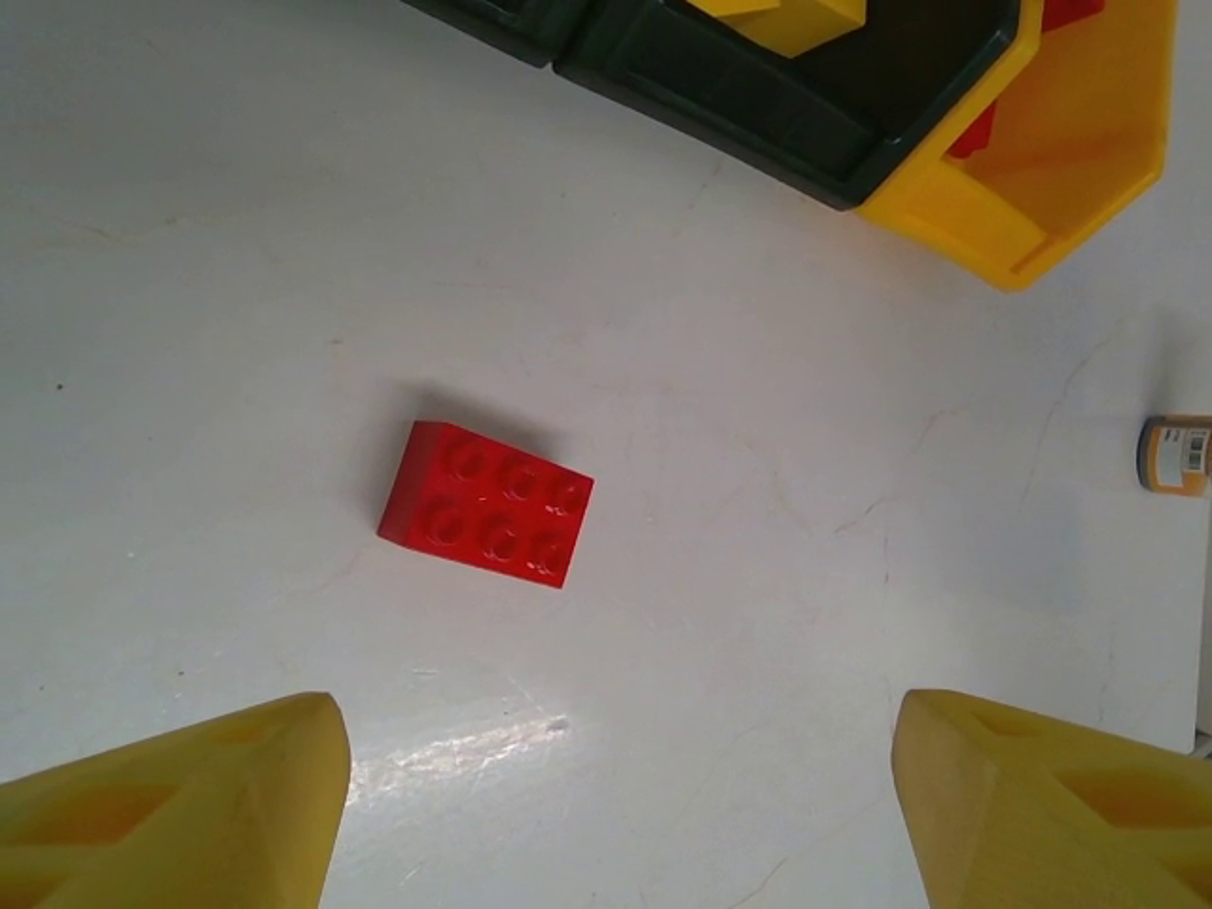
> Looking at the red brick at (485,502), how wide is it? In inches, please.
1.2 inches.
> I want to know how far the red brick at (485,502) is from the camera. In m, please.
0.187 meters.
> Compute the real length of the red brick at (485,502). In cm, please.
5.1 centimeters.
